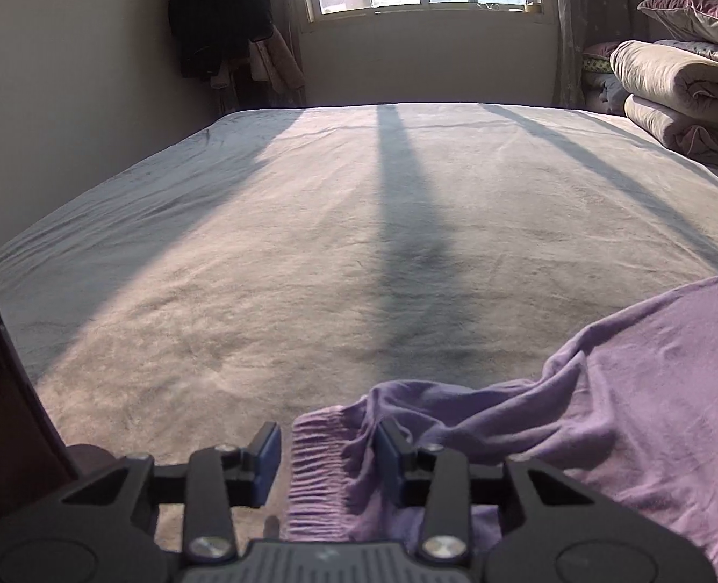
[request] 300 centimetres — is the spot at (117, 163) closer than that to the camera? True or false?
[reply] True
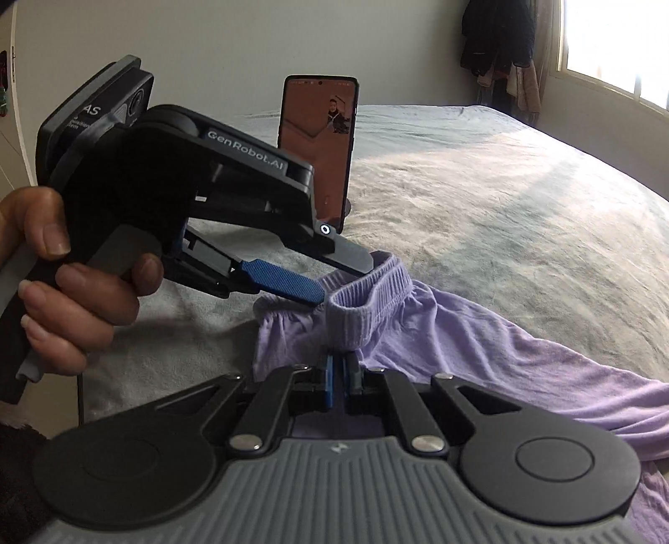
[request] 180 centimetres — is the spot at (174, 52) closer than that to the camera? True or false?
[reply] True
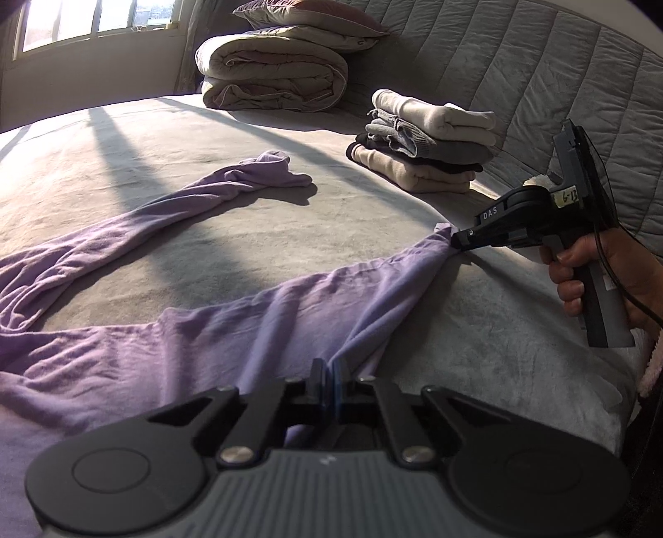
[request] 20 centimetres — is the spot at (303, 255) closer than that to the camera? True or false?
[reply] False
